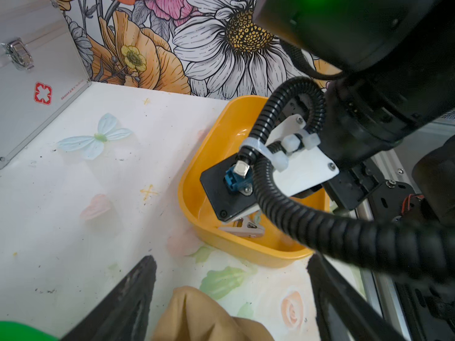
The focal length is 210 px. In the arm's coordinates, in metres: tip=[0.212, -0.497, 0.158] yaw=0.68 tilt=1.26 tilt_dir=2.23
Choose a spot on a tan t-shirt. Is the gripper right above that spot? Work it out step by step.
Tan t-shirt: at (202, 317)
Going straight down, the gripper lands at: (226, 323)
Offset right in the image ≈ -0.016 m
Offset up in the image ≈ -0.013 m, ignoring height (the point only appears above the landing spot because of the viewpoint)
Image right, in the arm's axes = (cos(yaw), sin(yaw)) = (cos(0.68), sin(0.68)) = (0.778, 0.629)
Image up, in the arm's axes = (-sin(yaw), cos(yaw)) = (-0.629, 0.778)
Move = offset right × image right + offset up × image up = -0.016 × (0.778, 0.629) + (-0.013) × (-0.629, 0.778) = (-0.004, -0.020) m
Target = tip + move = (0.212, -0.497) + (-0.004, -0.020) = (0.208, -0.517) m
Length of the move = √((-0.004)² + (-0.020)²) = 0.02040 m
Lined up (within 0.02 m)? 0.02040 ≥ 0.02, so no
